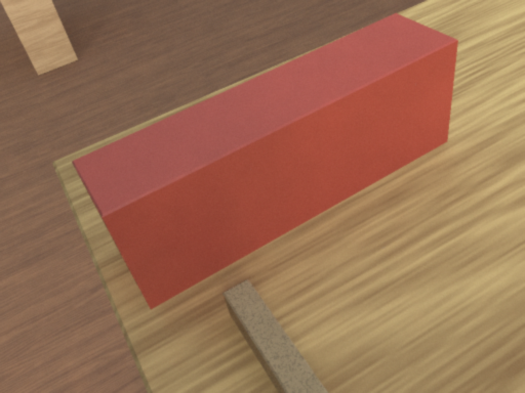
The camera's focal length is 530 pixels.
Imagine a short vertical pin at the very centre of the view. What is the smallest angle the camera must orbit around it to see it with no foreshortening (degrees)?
43°

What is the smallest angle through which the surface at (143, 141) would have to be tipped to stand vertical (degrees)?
90°

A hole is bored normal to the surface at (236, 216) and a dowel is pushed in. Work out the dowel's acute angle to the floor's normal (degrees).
90°

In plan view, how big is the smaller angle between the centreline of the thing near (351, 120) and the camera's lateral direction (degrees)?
31°

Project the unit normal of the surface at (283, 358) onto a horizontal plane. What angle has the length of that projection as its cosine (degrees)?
90°

